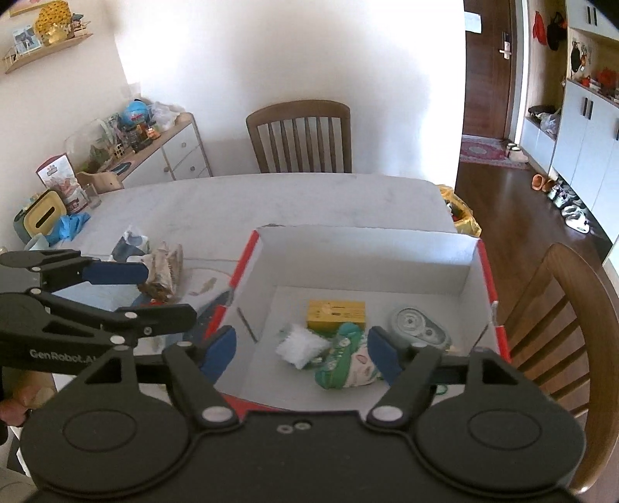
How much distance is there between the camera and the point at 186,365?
0.250 ft

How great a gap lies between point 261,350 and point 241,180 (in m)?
0.468

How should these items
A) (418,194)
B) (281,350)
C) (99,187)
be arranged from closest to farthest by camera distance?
(281,350), (418,194), (99,187)

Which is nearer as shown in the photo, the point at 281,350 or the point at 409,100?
the point at 281,350

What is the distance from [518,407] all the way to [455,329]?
0.313 m

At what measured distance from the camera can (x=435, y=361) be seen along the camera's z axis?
0.079 m

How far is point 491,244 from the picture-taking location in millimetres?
1406

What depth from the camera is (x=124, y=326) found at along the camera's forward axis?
0.124 metres

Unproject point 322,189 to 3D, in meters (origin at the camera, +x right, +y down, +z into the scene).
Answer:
(0.038, -0.157, 0.591)

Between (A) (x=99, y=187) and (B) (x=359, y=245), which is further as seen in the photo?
(A) (x=99, y=187)

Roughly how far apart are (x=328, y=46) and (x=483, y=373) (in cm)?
123.6

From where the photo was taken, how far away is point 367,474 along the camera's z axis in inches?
1.58

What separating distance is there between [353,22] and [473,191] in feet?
4.847

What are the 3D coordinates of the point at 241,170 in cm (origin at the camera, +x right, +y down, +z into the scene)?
(-32.2, -48.6, 141.6)

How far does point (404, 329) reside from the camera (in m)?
0.325

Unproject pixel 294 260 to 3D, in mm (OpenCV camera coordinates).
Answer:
(-13, -6, 377)

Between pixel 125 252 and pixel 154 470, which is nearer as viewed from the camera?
pixel 154 470

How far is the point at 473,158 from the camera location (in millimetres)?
2052

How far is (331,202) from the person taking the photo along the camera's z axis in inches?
21.84

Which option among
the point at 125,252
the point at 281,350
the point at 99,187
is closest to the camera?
the point at 281,350

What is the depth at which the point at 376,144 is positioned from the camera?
1201 mm

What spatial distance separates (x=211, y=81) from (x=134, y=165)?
539mm

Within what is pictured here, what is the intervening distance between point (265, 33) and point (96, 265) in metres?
1.190
